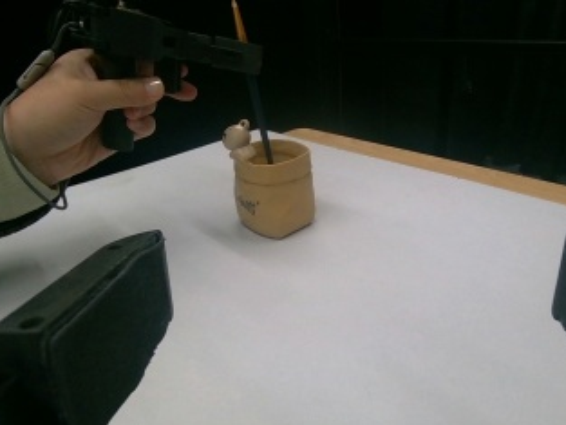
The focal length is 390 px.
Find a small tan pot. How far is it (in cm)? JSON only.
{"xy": [273, 185], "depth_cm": 35.7}
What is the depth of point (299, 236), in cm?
38.5
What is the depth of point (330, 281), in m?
0.321
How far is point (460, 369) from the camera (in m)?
0.237
